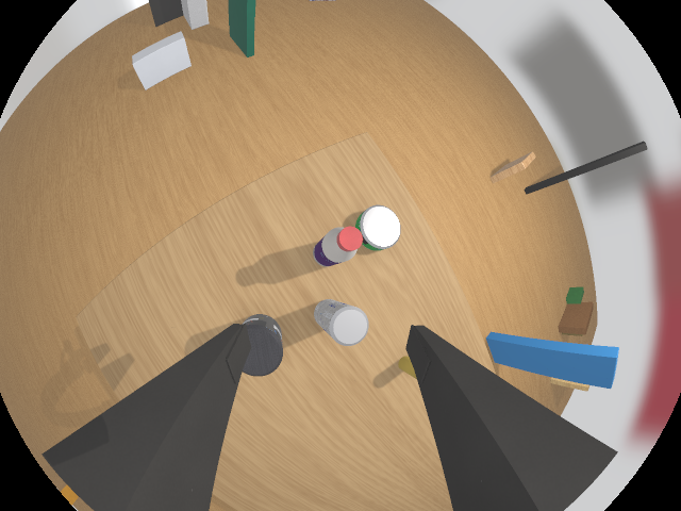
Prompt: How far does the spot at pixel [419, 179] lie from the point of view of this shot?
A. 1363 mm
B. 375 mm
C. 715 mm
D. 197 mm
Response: A

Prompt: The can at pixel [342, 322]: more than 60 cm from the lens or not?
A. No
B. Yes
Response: A

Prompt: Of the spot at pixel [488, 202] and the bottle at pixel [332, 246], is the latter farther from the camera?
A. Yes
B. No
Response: B

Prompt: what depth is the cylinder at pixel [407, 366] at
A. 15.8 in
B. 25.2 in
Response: A

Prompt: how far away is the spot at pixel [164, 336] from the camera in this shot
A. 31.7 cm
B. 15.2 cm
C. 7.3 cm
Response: A

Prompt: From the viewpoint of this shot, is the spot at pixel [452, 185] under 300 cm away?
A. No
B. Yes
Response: B

